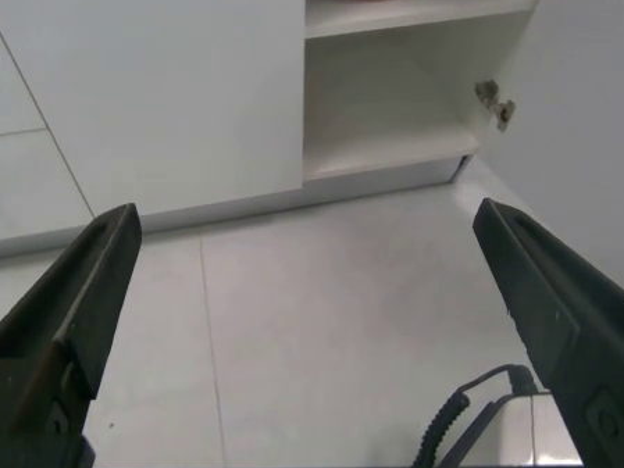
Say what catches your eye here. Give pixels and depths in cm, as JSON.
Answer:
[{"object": "floor", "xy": [292, 357], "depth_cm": 76.2}]

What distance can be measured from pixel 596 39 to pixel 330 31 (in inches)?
14.49

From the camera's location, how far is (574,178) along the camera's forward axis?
0.76m

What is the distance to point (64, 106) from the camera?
0.61 m

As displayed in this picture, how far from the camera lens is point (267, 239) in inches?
36.13

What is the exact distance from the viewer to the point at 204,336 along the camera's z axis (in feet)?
2.55

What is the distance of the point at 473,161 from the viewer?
1061mm

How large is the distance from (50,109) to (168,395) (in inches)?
18.32

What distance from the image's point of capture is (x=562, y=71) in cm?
72.0

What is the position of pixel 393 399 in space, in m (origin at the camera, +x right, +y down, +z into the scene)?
(0.127, 0.260, 0.727)

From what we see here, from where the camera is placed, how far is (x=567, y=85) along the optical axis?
720 mm

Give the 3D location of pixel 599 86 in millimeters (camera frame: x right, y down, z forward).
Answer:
(404, -208, 672)

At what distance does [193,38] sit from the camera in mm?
597

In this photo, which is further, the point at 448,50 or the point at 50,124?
the point at 448,50

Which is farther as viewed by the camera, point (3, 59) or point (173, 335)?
point (173, 335)

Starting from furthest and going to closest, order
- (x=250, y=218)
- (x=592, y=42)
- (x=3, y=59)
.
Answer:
(x=250, y=218)
(x=592, y=42)
(x=3, y=59)

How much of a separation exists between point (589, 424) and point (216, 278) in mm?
804

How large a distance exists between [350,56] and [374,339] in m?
0.70
